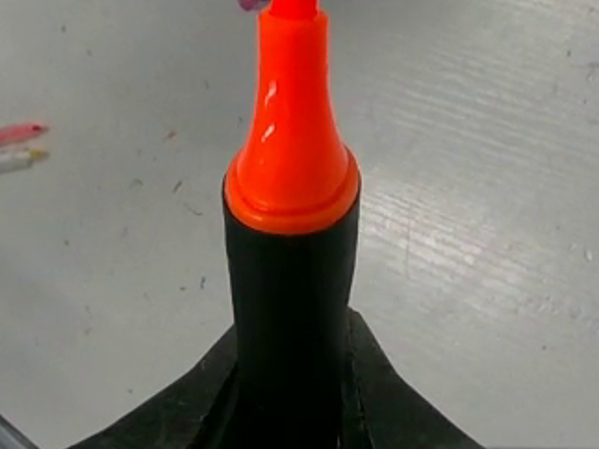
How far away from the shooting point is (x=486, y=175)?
284 millimetres

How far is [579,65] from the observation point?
0.843 feet

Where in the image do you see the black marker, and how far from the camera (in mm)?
[292,294], 89 mm

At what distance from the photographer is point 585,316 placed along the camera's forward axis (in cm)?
26.8

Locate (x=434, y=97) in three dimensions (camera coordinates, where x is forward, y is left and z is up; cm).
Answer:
(29.2, -5.5, 5.1)

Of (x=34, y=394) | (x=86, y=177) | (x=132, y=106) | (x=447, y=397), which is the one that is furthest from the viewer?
(x=34, y=394)

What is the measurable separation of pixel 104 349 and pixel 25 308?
82mm

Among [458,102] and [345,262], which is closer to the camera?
[345,262]

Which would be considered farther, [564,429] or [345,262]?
[564,429]

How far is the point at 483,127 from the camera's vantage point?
28.2 centimetres

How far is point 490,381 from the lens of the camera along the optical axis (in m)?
0.295

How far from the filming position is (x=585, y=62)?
255 mm

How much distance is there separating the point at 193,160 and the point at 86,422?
0.201m

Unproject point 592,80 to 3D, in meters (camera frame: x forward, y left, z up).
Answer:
(0.255, -0.104, 0.051)

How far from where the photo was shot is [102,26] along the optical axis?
0.406m

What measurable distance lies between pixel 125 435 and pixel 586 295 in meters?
0.223

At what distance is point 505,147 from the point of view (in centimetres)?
27.7

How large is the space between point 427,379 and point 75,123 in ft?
0.836
